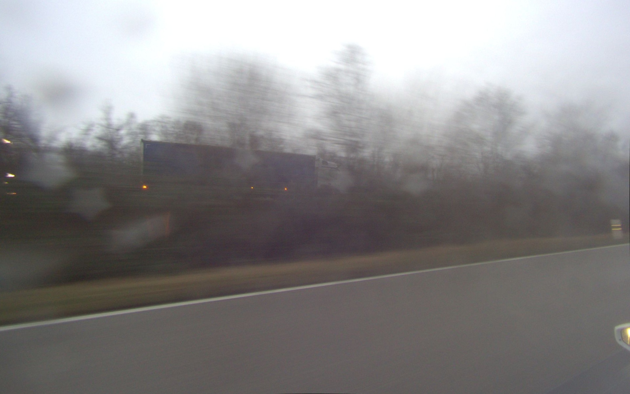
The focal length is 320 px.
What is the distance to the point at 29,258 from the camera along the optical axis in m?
6.33

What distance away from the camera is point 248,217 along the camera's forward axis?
10.5 m

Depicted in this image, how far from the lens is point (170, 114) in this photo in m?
11.9

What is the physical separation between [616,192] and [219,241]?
29694 mm

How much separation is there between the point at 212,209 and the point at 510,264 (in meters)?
7.59

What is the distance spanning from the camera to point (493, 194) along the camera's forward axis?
16.5 m

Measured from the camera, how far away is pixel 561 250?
10.3 metres

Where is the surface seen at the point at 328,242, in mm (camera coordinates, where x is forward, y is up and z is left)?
(10548, -1363, -373)

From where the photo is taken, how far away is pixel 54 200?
7784 millimetres

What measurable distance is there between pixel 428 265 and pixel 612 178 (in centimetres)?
2827

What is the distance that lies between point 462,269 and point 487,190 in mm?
10638

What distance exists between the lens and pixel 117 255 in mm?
7490

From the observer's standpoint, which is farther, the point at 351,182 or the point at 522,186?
the point at 522,186

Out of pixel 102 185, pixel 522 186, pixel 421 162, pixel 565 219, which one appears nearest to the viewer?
pixel 102 185

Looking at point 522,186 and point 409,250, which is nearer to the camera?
point 409,250

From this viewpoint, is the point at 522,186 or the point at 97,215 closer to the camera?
the point at 97,215

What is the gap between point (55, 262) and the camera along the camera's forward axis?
7.00 m

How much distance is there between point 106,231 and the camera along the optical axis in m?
8.50

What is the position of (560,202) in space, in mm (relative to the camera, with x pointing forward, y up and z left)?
(20261, -154, -15264)

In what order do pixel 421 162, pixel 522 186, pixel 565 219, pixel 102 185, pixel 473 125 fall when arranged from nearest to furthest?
pixel 102 185
pixel 421 162
pixel 473 125
pixel 522 186
pixel 565 219

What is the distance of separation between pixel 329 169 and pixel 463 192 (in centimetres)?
743

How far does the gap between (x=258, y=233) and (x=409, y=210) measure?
6.04m

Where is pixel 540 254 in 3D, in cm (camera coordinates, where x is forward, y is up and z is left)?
(959, -156, -663)
